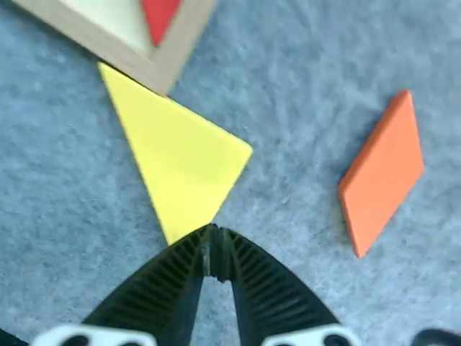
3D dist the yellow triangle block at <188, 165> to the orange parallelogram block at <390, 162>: 8 cm
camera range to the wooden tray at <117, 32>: 12 cm
